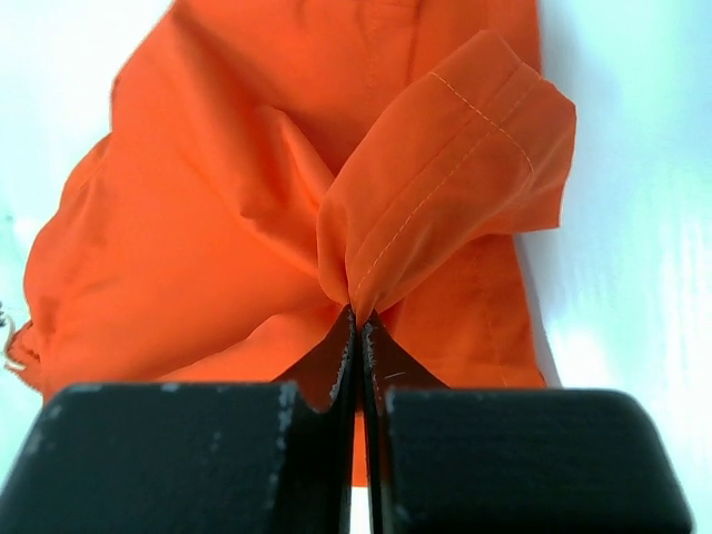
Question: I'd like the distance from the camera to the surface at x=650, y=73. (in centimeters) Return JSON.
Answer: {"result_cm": 18.6}

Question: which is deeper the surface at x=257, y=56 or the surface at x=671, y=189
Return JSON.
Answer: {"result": "surface at x=257, y=56"}

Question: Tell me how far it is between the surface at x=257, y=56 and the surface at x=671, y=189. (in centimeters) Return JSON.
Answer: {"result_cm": 22.1}

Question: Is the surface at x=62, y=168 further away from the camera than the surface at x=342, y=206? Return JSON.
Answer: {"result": true}

